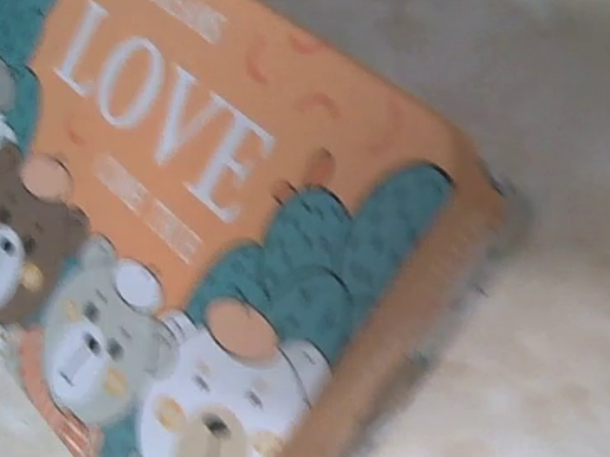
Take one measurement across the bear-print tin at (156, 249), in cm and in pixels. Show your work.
True size ≈ 12.6 cm
Edges: (48, 422), (295, 28)
Size in pixels = √((295 - 48)² + (422 - 28)²) = 465 px
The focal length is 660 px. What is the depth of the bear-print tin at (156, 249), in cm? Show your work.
Depth = focal length × true size / size in pixels = 660 × 12.6 / 465 = 17.9 cm
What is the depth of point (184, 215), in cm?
16.9
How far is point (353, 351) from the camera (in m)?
0.15
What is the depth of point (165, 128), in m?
0.17
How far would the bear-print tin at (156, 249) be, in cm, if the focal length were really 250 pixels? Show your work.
Depth = focal length × true size / size in pixels = 250 × 12.6 / 465 = 6.8 cm
